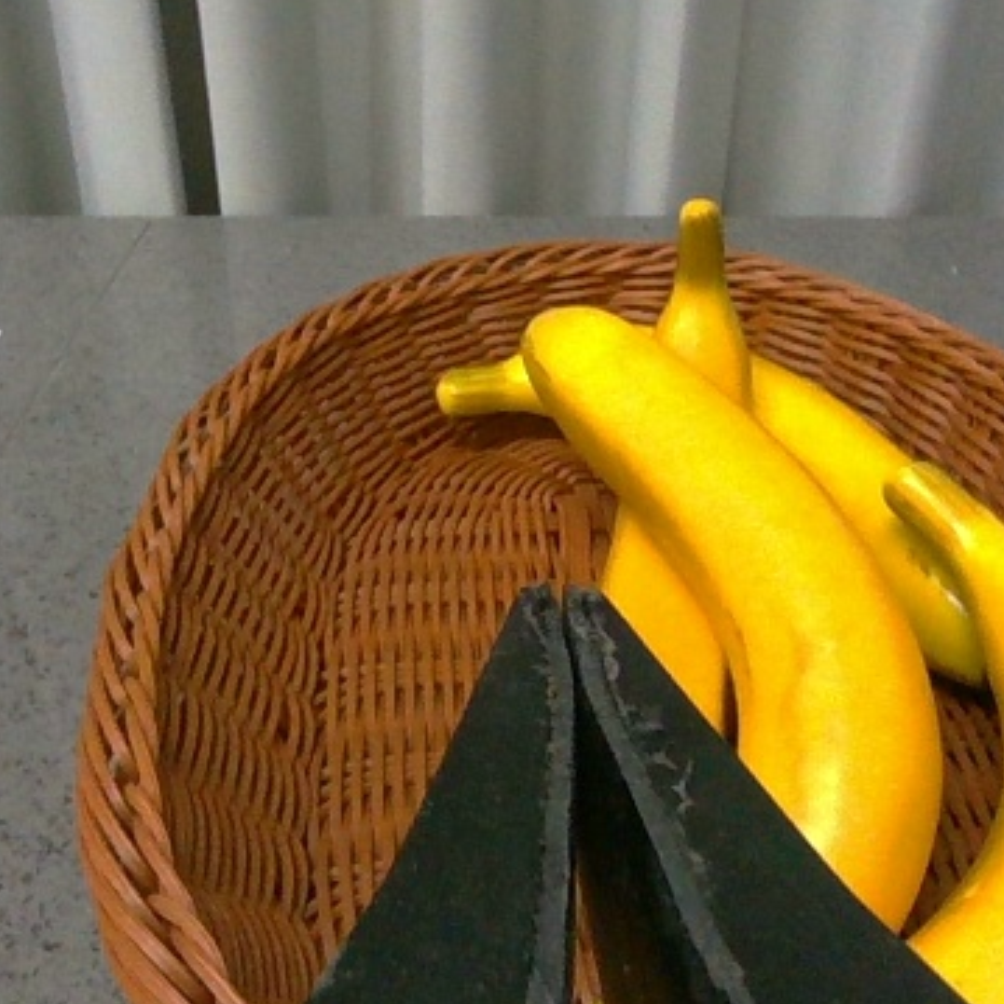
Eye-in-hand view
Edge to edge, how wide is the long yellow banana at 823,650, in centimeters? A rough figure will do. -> 4 cm
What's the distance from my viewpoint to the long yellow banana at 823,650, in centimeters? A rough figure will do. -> 22 cm
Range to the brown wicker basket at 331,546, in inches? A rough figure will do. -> 13 in
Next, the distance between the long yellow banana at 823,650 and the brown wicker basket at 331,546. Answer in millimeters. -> 161 mm
